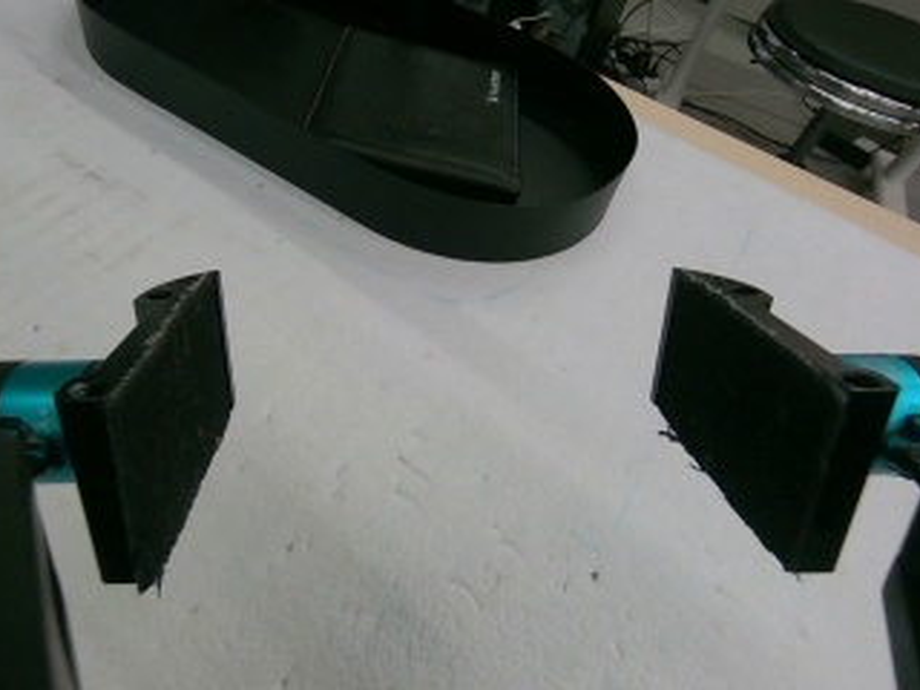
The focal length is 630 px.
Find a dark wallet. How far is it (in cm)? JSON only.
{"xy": [412, 107], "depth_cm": 29.2}
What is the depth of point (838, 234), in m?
0.310
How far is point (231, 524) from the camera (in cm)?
17.3
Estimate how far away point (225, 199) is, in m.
0.257
